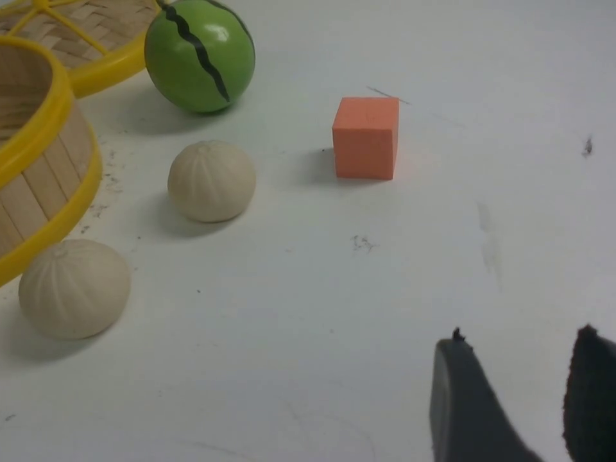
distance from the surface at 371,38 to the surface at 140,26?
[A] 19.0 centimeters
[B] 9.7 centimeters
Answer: [A]
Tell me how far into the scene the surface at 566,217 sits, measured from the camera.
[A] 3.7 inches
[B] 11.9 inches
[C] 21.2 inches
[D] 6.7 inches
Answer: [B]
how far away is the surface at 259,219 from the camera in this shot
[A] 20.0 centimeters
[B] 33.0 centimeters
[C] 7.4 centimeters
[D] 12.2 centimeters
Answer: [B]
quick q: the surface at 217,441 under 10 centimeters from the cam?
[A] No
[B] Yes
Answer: [A]
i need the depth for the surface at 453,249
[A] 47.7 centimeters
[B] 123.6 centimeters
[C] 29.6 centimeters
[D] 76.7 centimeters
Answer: [C]
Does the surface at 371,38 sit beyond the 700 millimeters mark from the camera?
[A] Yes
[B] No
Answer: [B]
